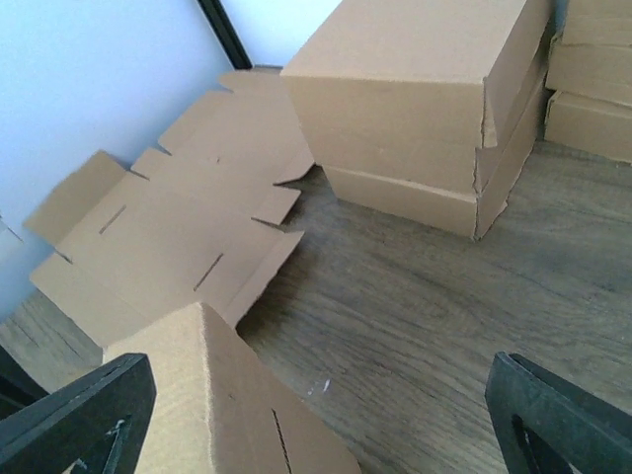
**Which half of the frame is the worse place to drop a tool that must not touch the paper box at column 583, row 69, right or left?**
Right.

**To set a sponge in the same half of the image as the paper box at column 583, row 69, should the robot put it in the left or right half?**
Right.

